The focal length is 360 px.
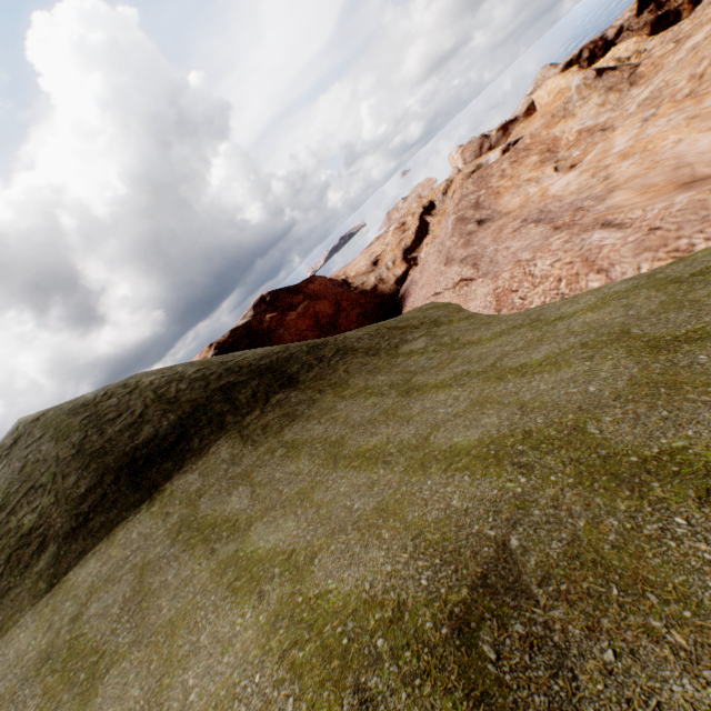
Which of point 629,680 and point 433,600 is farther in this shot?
point 433,600

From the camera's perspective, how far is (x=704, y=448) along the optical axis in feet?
12.6

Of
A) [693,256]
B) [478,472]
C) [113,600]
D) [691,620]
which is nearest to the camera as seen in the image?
[691,620]

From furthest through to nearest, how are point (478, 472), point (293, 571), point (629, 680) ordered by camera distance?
point (293, 571), point (478, 472), point (629, 680)

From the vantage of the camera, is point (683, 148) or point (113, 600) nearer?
point (113, 600)

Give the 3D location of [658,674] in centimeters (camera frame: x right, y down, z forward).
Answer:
(208, 219, 244)

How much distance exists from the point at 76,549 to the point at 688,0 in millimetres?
94866

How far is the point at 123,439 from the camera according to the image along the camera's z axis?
13.2 metres

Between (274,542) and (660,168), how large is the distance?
59.2 feet

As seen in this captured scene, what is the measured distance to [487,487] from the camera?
4.74m

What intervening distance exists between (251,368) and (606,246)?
13.9 meters

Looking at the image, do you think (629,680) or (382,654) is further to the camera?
(382,654)

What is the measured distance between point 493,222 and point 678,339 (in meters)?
19.6

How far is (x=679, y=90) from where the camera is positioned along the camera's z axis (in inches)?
744

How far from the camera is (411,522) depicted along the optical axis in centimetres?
481

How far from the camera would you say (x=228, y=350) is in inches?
1037

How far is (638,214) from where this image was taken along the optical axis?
36.2ft

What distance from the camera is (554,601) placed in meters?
3.13

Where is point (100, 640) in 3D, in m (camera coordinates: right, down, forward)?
(-5.00, 5.59, 6.98)

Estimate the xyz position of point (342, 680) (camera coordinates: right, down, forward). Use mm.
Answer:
(-113, 2878, 3148)

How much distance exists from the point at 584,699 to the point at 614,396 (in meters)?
3.98

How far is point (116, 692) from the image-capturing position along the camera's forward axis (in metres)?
5.46

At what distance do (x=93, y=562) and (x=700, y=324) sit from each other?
14692 mm
